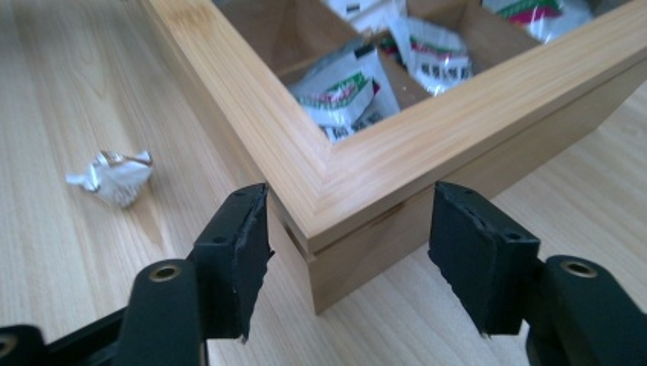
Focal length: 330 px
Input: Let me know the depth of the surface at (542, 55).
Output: It's roughly 5.3 inches from the lens.
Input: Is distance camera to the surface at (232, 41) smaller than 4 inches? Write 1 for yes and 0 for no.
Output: 0
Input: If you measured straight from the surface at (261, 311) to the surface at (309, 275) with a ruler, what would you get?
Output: That's roughly 2.6 inches.
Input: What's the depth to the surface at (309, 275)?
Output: Roughly 4.4 inches.
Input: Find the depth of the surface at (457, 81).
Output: Somewhere near 7.0 inches.
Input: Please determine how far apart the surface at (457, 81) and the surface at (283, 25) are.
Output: About 4.3 inches apart.
